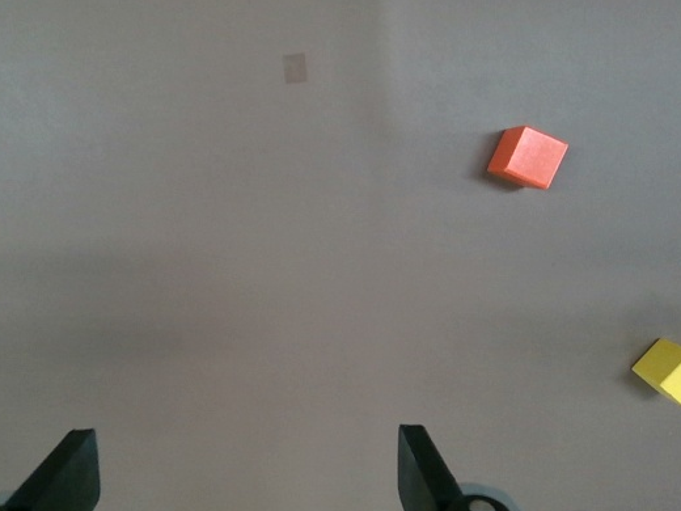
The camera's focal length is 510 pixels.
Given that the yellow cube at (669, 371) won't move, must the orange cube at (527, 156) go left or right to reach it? right
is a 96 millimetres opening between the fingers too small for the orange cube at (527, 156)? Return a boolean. false
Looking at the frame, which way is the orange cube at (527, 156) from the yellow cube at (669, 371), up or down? up
